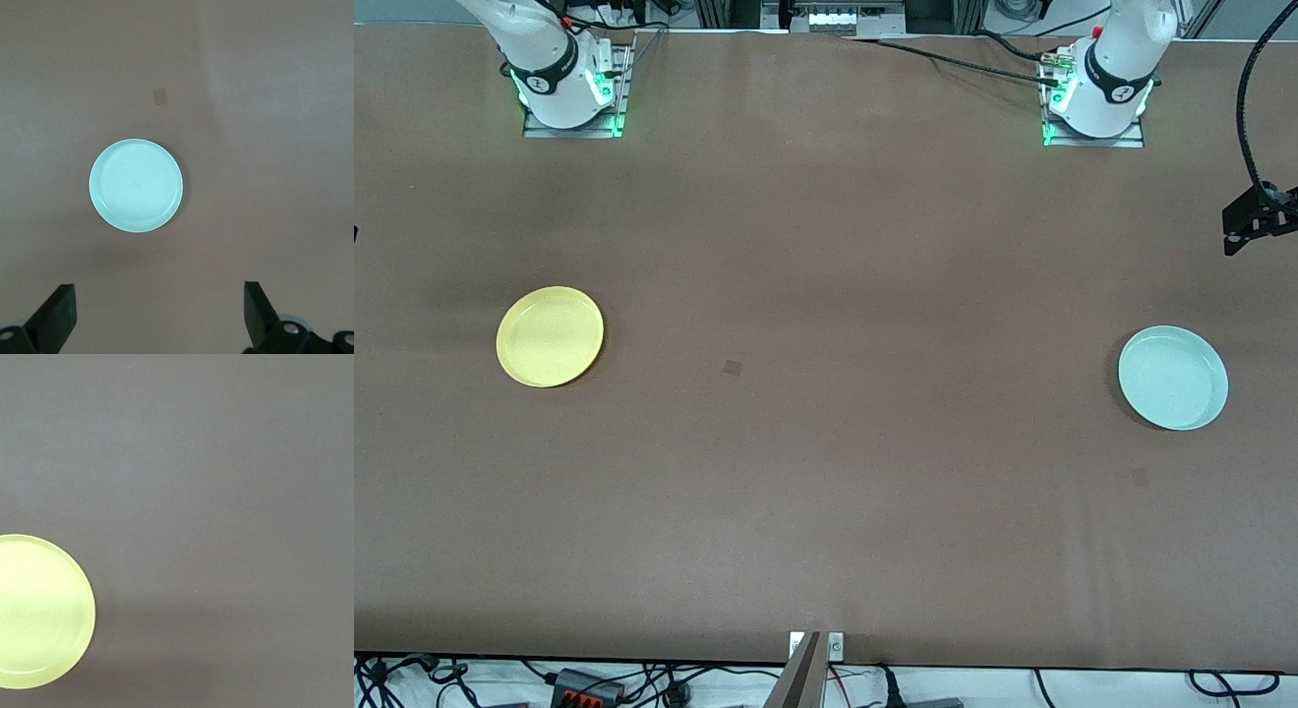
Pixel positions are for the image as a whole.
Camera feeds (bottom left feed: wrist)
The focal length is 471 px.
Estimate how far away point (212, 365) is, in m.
0.54
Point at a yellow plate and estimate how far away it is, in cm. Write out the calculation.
Pixel: (16, 610)
Opposite edges: (17, 535), (17, 689)
Span in pixels = 689 - 535 = 154 px
Actual span ≈ 18.5 cm
Distance from the camera = focal length · actual span / span in pixels = 471 · 18.5 / 154 = 56.6 cm
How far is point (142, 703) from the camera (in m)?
0.59
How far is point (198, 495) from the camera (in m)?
0.56
